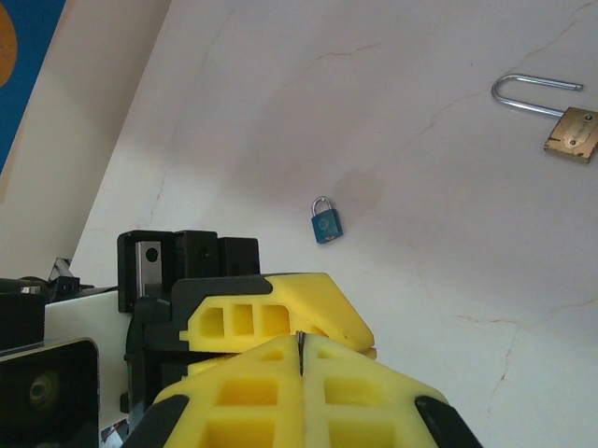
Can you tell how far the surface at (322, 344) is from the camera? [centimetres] I'd estimate 8.4 cm.
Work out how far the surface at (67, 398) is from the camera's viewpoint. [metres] I'd estimate 0.118 m.
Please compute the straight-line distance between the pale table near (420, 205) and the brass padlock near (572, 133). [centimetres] Straight line: 10.4 cm.
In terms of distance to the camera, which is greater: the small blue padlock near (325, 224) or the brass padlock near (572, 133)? The small blue padlock is the more distant one.
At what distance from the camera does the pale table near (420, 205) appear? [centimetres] The depth is 28.5 cm.
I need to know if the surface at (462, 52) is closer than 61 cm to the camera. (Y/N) Y
